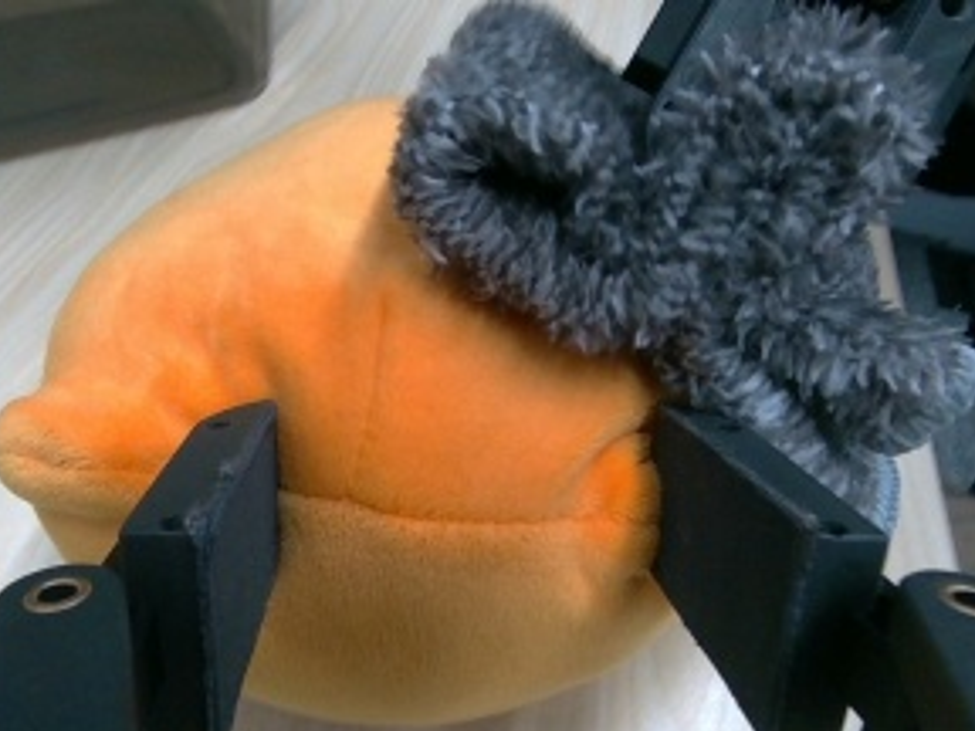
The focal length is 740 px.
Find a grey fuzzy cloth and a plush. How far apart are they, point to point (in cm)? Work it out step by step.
Grey fuzzy cloth: at (644, 221), depth ≈ 8.8 cm
Plush: at (523, 252), depth ≈ 7.9 cm
Difference across the image ≈ 1.7 cm
Depth difference = 8.8 − 7.9 = 0.9 cm
Straight-line distance = √(difference across the image² + depth difference²) = √(1.7² + 0.9²) = 1.9 cm
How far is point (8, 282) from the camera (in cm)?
24.3
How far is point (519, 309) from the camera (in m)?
0.084
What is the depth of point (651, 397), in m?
0.087
